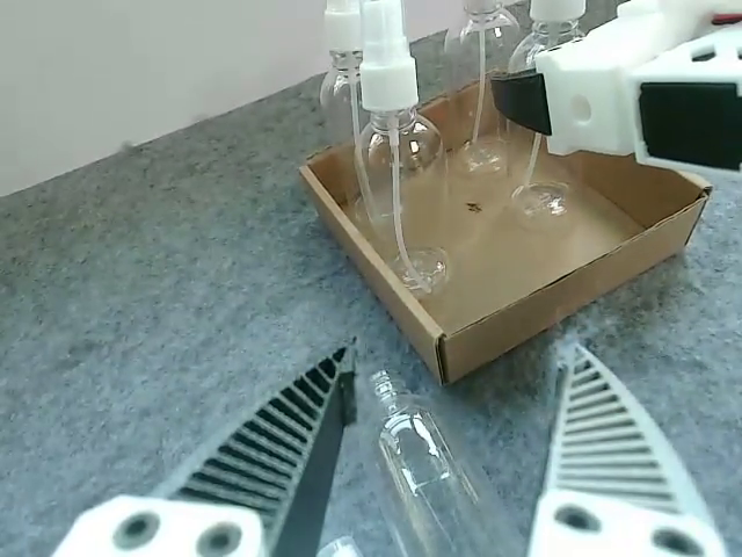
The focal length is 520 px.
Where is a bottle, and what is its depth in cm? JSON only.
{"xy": [400, 156], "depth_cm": 22.6}
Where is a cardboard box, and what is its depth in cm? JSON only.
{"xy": [518, 279], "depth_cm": 27.8}
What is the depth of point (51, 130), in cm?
40.2
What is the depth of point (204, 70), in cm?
41.8
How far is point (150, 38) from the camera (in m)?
0.39
